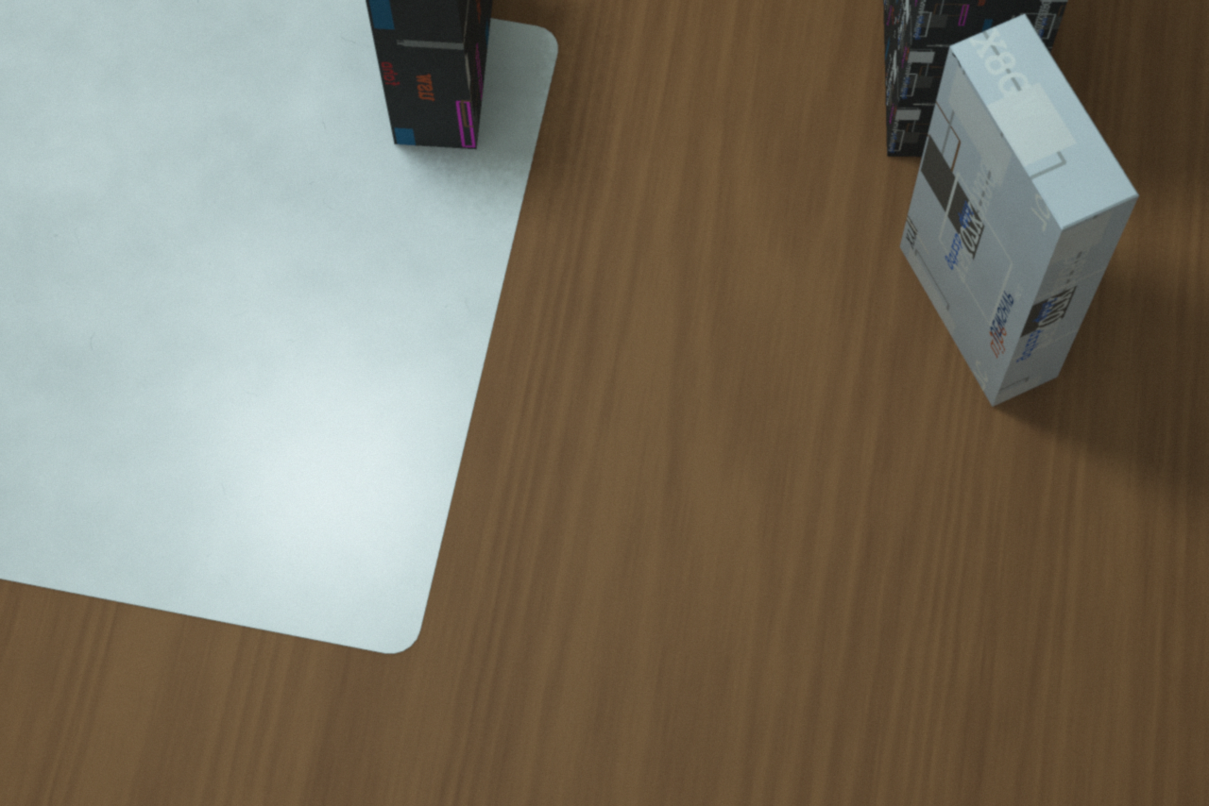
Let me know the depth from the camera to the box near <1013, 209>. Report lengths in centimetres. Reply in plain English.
Roughly 94.4cm.
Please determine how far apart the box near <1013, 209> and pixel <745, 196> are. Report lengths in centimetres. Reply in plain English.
It's about 20.2cm.
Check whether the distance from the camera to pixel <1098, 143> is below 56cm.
no
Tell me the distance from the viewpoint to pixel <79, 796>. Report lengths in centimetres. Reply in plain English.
101.6cm.
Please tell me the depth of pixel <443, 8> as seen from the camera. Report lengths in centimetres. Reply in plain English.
It's 100.9cm away.
